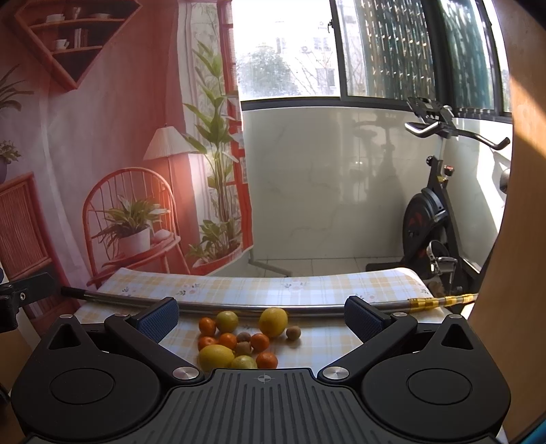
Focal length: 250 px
Where along the depth axis is pixel (326,135), counting from the camera (cm)? A rough figure will do. Roughly 137 cm
Farther one, pixel (131,222) or pixel (142,344)? Pixel (131,222)
Is pixel (234,251) located more distant from the camera compared to pixel (170,50)? Yes
does the camera sit more than 80 cm from pixel (173,246) Yes
Estimate how far from the lens pixel (242,126) is. Measure in cm. A rough figure will do. Roughly 127 cm
Distance, pixel (170,50) to pixel (131,222) (cm)? A rough figure will do. Roughly 75 cm
Tell me the distance between pixel (242,126) and pixel (142,344). Measure in cm. A rough figure will do. Roughly 136 cm
